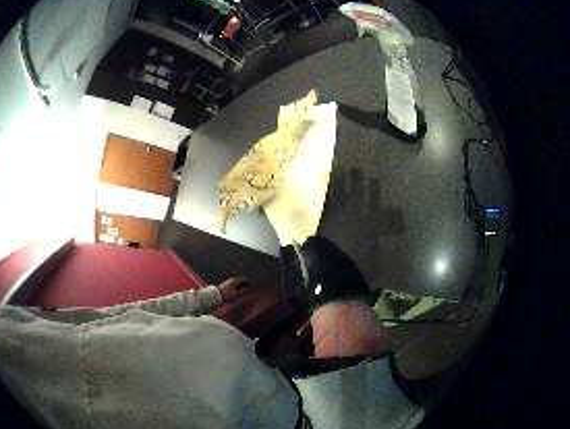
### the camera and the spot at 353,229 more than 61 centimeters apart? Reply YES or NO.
NO

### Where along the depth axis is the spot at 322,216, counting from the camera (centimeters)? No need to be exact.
34 centimeters

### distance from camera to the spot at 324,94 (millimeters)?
370 millimeters

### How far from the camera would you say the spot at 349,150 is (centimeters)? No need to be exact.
33 centimeters

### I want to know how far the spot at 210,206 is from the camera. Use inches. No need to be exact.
24 inches

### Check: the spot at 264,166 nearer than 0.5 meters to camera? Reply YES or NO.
YES

